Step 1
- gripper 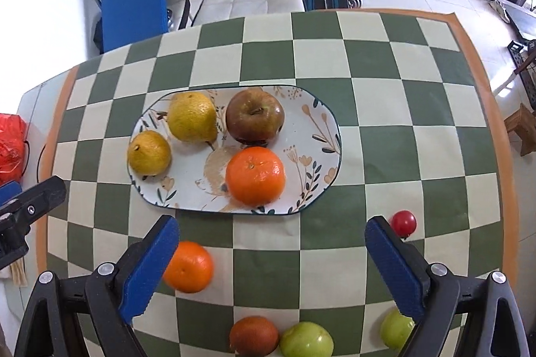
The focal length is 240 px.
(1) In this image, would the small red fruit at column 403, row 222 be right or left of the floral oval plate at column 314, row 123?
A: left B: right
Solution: B
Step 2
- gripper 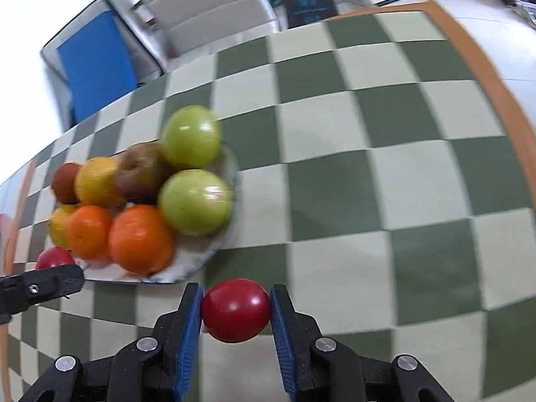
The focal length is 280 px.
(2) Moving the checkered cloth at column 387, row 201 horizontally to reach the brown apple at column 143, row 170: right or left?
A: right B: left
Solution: B
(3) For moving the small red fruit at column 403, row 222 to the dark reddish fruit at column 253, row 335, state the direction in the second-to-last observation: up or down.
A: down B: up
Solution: A
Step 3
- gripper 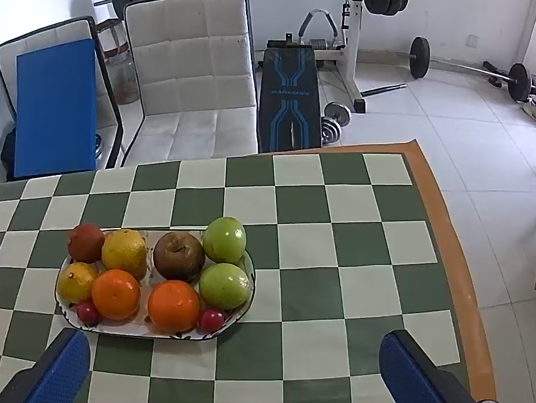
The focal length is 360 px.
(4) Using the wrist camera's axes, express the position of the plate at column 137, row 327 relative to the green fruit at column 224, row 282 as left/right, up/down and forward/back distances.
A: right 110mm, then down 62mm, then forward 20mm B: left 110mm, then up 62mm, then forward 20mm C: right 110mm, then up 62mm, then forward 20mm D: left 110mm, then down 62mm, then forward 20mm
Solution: D
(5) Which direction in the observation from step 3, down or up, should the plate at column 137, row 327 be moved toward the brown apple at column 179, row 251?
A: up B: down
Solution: A
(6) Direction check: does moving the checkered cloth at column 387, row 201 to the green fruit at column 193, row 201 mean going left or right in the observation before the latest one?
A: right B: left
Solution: B
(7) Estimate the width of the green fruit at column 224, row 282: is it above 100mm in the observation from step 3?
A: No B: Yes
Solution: A
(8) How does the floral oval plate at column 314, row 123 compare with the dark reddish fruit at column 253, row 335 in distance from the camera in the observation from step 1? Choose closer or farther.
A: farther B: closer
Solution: A
